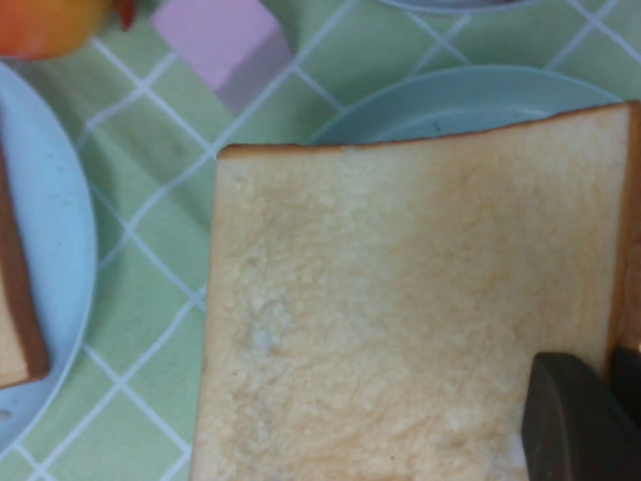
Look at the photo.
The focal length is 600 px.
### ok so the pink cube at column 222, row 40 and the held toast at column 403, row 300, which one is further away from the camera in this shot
the pink cube

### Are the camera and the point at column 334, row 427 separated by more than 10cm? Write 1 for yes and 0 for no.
1

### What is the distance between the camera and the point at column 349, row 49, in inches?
9.9in

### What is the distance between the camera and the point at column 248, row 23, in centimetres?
22.0cm

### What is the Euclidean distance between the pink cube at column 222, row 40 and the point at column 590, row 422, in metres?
0.183m

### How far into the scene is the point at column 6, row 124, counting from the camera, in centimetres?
25.1cm

